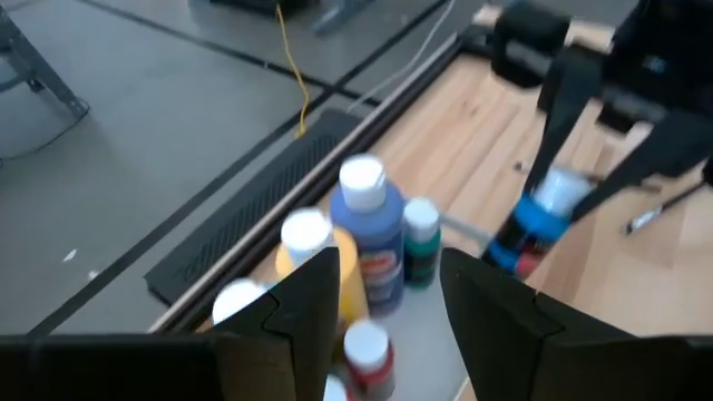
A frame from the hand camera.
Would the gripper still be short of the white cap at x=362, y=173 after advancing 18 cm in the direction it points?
No
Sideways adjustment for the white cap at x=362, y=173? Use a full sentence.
The lateral move that lines the hand up with the white cap at x=362, y=173 is 0.9 cm left.
